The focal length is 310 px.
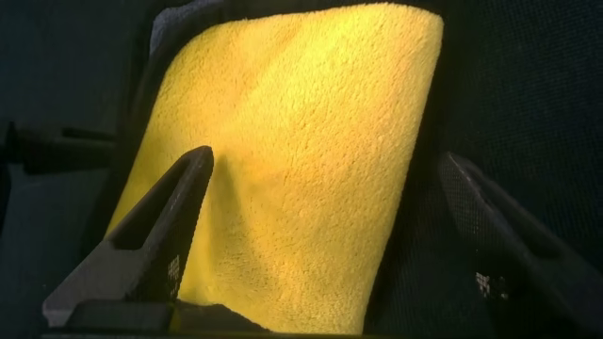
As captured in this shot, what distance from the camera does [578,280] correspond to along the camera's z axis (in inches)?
2.70

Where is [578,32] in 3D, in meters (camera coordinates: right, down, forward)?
(0.116, -0.059, 0.127)

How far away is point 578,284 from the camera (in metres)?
0.067

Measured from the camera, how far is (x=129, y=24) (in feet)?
0.687

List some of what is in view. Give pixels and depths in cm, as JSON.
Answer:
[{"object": "yellow fleece", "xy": [301, 169], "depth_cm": 11.3}]

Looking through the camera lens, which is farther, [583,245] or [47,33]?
[47,33]

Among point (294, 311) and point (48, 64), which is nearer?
point (294, 311)

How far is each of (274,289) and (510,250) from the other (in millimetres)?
83

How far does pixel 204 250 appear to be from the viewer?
5.22 inches

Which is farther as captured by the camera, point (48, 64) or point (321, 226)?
point (48, 64)

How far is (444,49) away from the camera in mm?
141

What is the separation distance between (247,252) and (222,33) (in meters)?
0.094

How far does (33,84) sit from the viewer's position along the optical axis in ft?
0.777

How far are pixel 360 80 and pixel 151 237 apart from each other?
8.3 cm

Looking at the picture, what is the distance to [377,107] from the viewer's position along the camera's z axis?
0.354 feet

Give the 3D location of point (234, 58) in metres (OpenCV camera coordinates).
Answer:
(-0.028, -0.049, 0.130)

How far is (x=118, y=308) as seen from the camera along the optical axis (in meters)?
0.061

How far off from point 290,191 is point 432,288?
0.270ft
